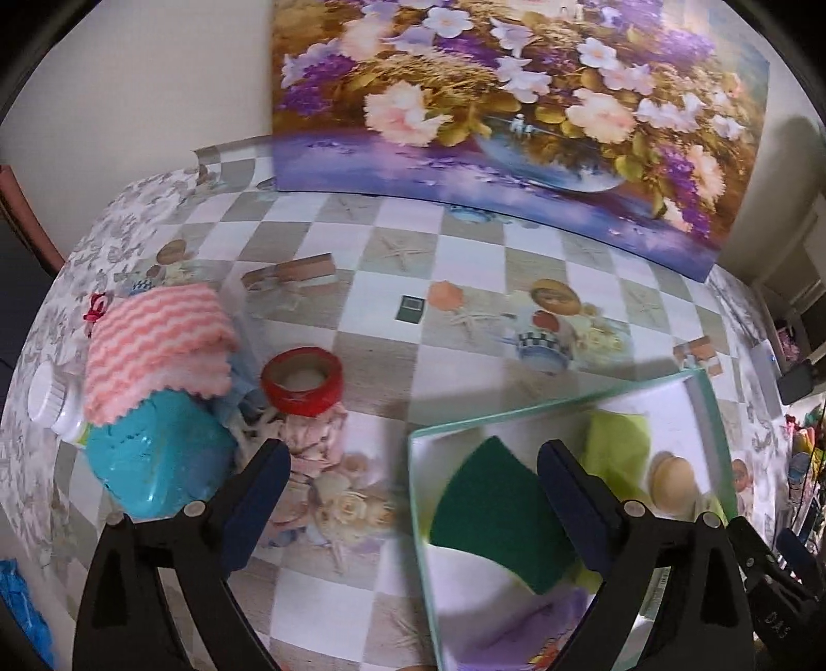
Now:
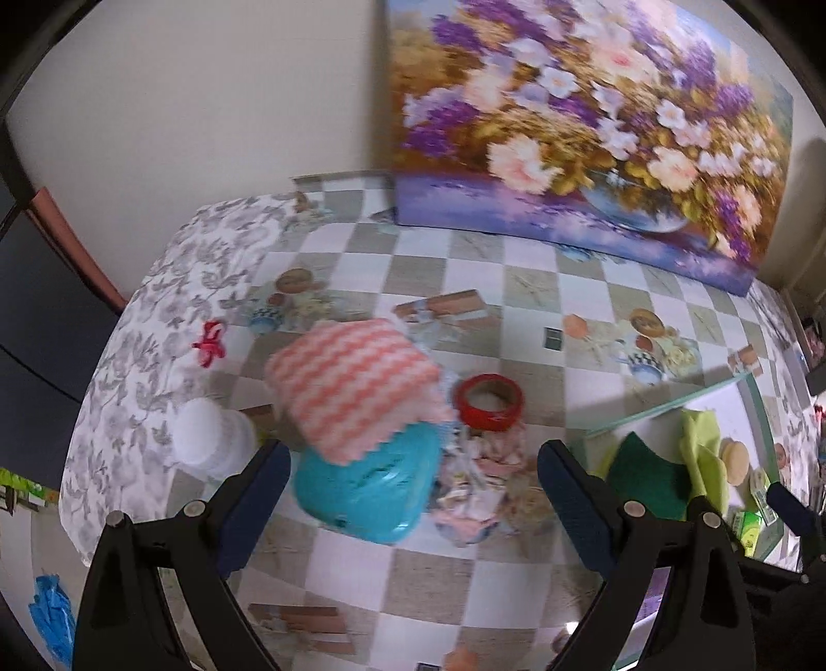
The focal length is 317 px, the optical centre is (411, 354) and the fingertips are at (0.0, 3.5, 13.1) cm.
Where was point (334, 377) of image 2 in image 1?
[119, 339]
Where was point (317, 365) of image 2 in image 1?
[114, 328]
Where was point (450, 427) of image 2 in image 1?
[250, 406]
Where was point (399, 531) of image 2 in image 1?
[148, 507]
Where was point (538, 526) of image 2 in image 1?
[356, 542]
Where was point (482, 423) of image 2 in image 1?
[283, 404]
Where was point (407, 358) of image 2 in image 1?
[190, 323]
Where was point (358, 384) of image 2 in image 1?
[132, 346]
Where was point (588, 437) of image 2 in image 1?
[426, 437]
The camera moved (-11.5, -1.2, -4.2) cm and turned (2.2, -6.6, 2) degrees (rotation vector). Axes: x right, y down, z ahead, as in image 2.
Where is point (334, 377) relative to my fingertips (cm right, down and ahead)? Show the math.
In image 1: (119, 339)
Lens distortion: too large to triangulate
Depth ≈ 19.3 cm
Right of the camera = (x − centre x) × depth / focal length = (334 − 411) × 19.3 / 317 = -4.7 cm
Down from the camera = (y − centre y) × depth / focal length = (377 − 354) × 19.3 / 317 = 1.4 cm
Offset = (right, down, depth) − fingertips = (-4.7, 1.4, 19.3) − (0.0, 3.5, 13.1) = (-4.7, -2.1, 6.2) cm
Between the fingers? no
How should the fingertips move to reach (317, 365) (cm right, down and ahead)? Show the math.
In image 1: (114, 328)
Lens distortion: too large to triangulate
Depth ≈ 20.0 cm
Right of the camera ≈ -6.2 cm
Down from the camera ≈ 0.7 cm
Offset = (right, down, depth) − fingertips = (-6.2, 0.7, 20.0) − (0.0, 3.5, 13.1) = (-6.2, -2.8, 6.9) cm
Between the fingers? no
